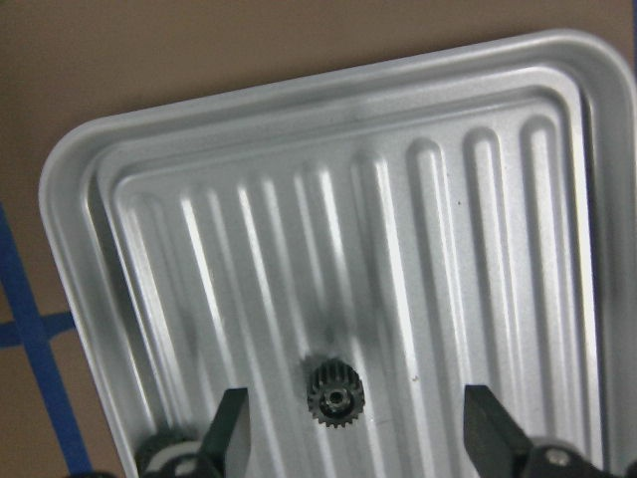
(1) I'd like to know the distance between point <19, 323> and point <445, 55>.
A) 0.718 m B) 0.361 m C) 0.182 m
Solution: C
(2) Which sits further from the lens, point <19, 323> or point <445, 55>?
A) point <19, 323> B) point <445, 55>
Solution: A
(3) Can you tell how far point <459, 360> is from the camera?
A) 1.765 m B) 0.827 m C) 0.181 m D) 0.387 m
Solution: C
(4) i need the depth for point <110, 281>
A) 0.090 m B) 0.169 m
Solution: B
